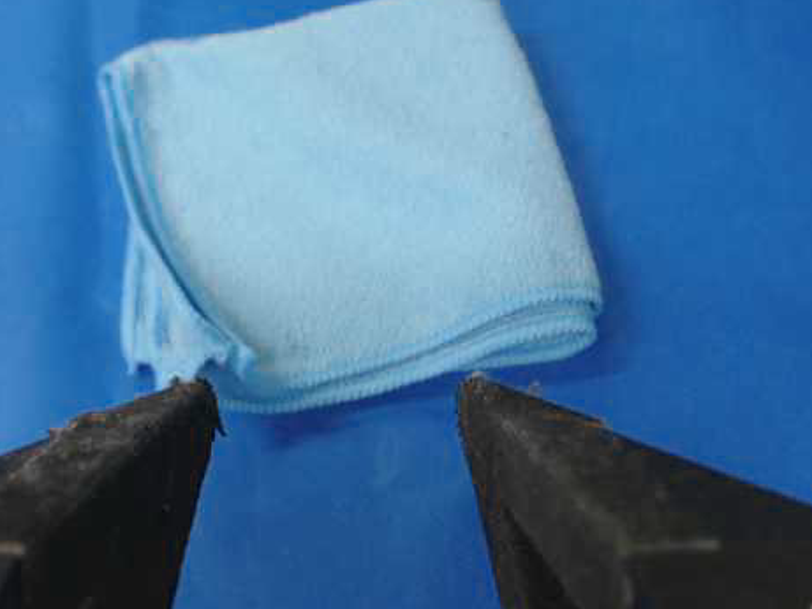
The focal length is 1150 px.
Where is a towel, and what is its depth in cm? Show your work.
Location: (351, 185)
Edge pixels: (125, 256), (558, 152)
Apparent span = √((558 − 125)² + (256 − 152)²) = 445 px
True span ≈ 14.7 cm
Distance = focal length × true span ÷ apparent span = 1150 × 14.7 ÷ 445 = 38.0 cm
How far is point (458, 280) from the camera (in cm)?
35.6
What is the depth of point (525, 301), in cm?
34.5
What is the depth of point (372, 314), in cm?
35.4
